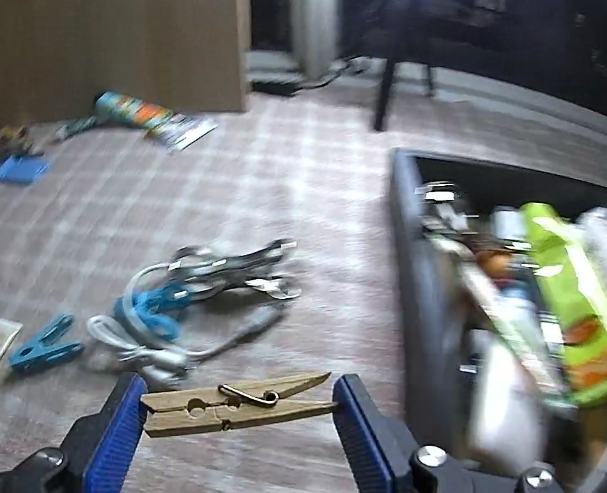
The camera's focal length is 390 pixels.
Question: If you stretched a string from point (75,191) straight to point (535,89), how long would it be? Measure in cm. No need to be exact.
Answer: 63 centimetres

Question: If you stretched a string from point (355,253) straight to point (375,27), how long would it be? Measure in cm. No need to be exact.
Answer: 35 centimetres

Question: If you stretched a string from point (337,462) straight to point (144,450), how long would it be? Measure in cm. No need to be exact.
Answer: 10 centimetres

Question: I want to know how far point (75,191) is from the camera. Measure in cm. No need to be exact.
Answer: 32 centimetres

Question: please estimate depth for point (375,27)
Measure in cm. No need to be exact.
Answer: 46 centimetres

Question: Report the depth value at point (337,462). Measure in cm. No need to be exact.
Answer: 17 centimetres

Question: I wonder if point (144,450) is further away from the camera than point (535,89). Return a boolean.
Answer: false

